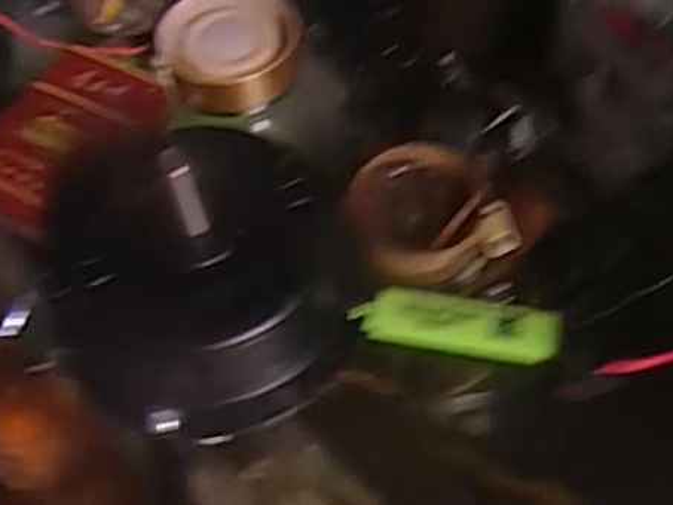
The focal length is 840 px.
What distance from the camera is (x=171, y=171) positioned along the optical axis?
0.239 m

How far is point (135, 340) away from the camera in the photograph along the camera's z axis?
26.1cm

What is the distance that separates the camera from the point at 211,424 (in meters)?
0.270

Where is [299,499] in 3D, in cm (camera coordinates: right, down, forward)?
(-1.3, 8.9, 30.2)

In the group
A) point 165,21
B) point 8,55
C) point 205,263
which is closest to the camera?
point 205,263

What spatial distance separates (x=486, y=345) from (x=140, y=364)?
12.8 cm

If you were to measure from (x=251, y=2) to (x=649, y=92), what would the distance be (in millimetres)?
184

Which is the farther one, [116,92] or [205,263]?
[116,92]

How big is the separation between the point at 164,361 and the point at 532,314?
137 mm

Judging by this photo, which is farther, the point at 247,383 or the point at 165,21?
the point at 165,21

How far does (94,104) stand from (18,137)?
34 mm

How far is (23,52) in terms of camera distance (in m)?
0.467

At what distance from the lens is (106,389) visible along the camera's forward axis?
274mm

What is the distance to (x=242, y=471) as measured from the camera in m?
0.305

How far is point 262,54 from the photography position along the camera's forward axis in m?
0.368

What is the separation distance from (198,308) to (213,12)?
193 mm

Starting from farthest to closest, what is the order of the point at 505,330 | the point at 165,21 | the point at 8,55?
the point at 8,55 → the point at 165,21 → the point at 505,330

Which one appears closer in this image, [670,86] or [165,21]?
[670,86]

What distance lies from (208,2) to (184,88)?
5.2 cm

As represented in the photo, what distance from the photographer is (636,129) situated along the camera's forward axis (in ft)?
1.109

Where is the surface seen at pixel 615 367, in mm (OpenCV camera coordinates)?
(95, 39, 281)

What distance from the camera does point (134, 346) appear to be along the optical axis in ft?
0.859

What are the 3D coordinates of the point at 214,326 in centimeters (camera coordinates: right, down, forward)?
(-3.6, 2.2, 25.1)
